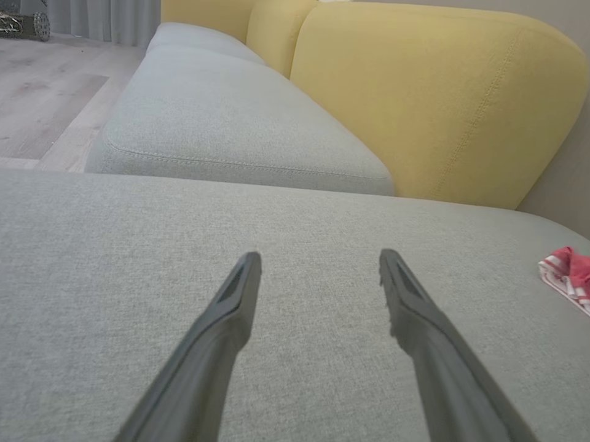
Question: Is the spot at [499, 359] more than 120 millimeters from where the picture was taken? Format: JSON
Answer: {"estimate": true}

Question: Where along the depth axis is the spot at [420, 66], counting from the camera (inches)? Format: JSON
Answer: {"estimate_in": 25.1}

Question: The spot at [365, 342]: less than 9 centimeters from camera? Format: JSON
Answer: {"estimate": false}

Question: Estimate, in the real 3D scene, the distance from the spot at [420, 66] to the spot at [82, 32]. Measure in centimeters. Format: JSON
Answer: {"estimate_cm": 339.0}

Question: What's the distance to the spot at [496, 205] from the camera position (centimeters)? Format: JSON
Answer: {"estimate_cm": 65.3}

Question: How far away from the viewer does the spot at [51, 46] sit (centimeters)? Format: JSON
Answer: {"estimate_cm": 228.6}

